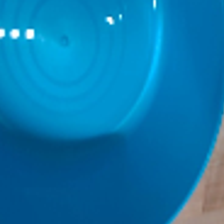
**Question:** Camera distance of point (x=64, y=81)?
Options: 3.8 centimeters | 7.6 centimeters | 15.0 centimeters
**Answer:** 15.0 centimeters

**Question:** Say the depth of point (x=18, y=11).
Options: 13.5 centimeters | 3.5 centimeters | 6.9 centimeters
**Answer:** 13.5 centimeters

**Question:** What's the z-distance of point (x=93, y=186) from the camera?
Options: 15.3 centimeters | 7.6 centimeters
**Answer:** 15.3 centimeters

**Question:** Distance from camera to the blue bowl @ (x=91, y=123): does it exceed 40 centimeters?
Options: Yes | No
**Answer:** No

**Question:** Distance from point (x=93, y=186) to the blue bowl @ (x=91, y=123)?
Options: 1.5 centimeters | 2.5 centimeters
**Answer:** 2.5 centimeters

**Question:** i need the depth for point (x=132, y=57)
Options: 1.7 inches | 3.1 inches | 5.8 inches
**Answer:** 5.8 inches

